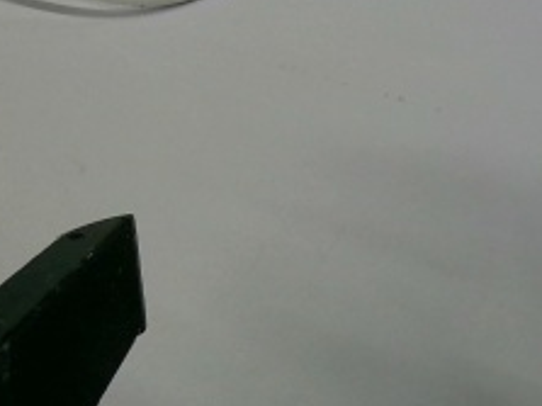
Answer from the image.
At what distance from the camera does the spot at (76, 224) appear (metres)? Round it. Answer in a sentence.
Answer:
Along the camera's viewing axis, the spot at (76, 224) is 0.18 m out.
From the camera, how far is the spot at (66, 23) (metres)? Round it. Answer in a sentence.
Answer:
Looking through the camera, the spot at (66, 23) is about 0.26 m away.
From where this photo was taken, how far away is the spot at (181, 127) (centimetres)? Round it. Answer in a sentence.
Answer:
From where the picture was taken, the spot at (181, 127) is about 20 cm away.
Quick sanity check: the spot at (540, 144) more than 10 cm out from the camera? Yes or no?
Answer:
yes
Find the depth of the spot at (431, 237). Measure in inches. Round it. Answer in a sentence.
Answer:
Seen from the camera, the spot at (431, 237) lies at a depth of 6 in.
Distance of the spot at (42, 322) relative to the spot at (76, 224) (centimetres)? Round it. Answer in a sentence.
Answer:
The Euclidean distance from the spot at (76, 224) to the spot at (42, 322) measures 12 cm.
